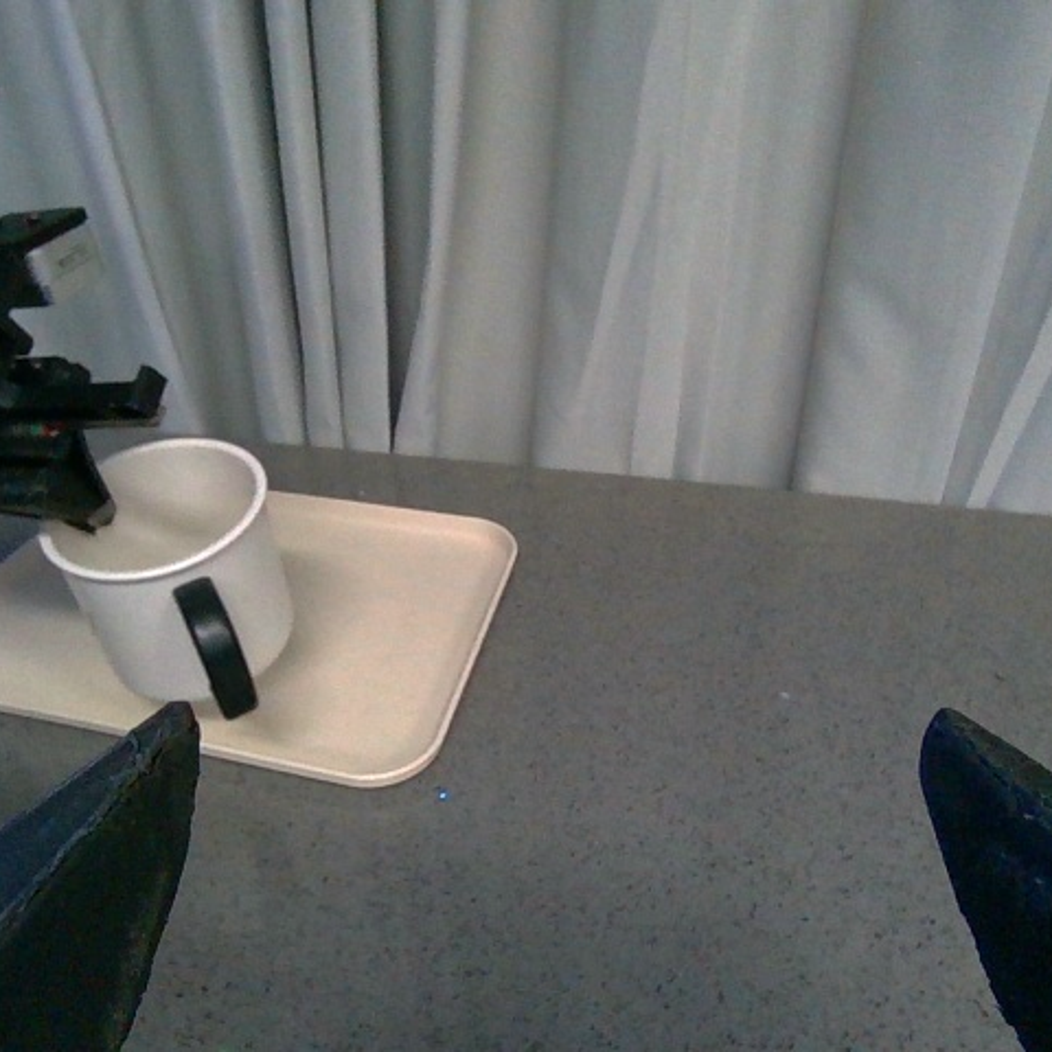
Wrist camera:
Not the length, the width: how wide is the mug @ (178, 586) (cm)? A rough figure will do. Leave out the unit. 9
